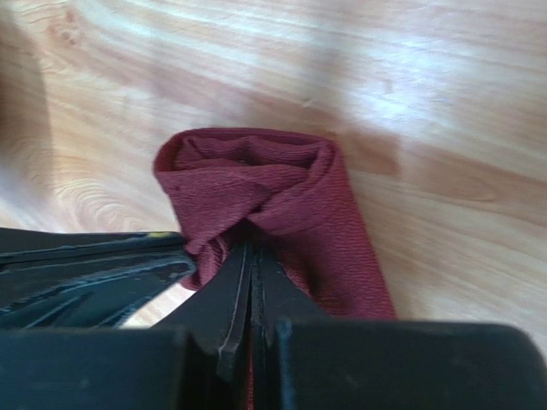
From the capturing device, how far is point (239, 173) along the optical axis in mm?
133

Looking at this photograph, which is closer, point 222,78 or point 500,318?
point 500,318

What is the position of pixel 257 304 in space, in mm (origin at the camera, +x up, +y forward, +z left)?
(-21, 92, 4)

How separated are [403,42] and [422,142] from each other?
2.8 cm

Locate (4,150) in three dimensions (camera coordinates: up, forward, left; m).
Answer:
(0.038, 0.282, 0.187)

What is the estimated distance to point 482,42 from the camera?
107 mm

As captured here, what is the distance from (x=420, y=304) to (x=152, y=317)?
6.43 inches

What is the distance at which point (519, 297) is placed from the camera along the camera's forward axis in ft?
0.41

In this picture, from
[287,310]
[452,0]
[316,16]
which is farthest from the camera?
[316,16]

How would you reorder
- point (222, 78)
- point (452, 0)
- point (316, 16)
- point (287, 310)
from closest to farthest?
1. point (287, 310)
2. point (452, 0)
3. point (316, 16)
4. point (222, 78)

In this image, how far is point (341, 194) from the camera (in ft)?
0.43

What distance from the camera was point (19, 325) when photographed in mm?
114

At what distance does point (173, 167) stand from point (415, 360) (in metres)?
0.13

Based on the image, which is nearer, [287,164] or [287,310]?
[287,310]

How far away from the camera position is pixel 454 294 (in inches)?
5.35

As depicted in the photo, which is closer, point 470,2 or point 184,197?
point 470,2

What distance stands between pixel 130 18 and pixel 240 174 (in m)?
0.09

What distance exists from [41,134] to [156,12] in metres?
0.13

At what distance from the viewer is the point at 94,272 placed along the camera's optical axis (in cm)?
12.2

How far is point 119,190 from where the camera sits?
8.66 inches

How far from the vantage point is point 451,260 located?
0.13 metres

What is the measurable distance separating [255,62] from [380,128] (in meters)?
0.05

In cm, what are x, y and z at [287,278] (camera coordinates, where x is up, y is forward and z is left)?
(-1.9, 10.8, -0.3)
